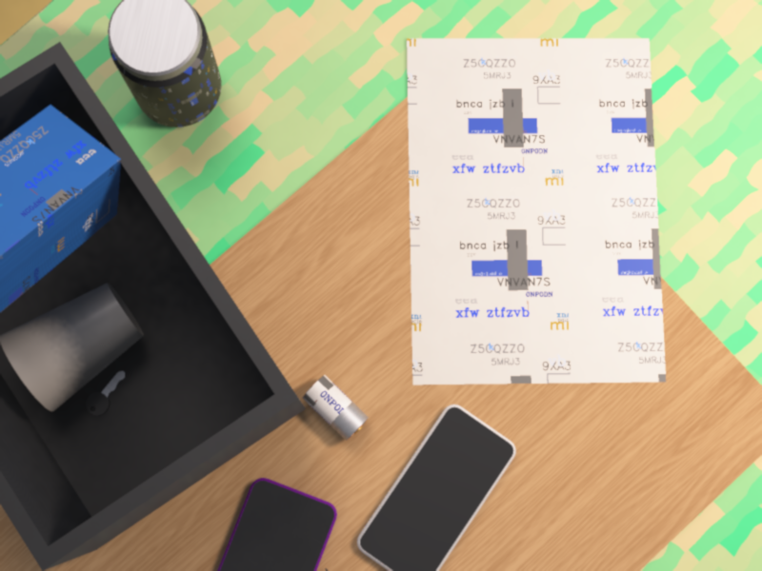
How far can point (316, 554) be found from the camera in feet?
3.020

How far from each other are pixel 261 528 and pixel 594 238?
14.35 inches

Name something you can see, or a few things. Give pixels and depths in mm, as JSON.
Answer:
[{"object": "jar", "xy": [165, 59], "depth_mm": 849}, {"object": "phone", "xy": [437, 494], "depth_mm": 931}]

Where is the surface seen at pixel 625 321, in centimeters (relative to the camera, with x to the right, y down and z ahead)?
(20.4, 3.0, 96.5)

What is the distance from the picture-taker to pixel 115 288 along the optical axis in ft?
3.120

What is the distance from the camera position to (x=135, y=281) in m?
0.952

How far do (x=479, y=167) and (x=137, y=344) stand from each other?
320 millimetres

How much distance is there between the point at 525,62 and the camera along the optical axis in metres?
0.994

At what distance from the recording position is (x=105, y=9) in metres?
0.991

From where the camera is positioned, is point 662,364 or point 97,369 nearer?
point 97,369

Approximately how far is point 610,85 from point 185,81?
1.199ft

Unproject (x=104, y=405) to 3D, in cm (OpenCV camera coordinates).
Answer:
(-22.3, 9.7, 93.3)

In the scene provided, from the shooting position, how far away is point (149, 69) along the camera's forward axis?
847 millimetres

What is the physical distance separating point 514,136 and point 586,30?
0.115 metres

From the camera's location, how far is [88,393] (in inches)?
36.92

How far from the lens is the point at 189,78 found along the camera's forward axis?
0.872m

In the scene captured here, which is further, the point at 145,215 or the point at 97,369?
the point at 145,215
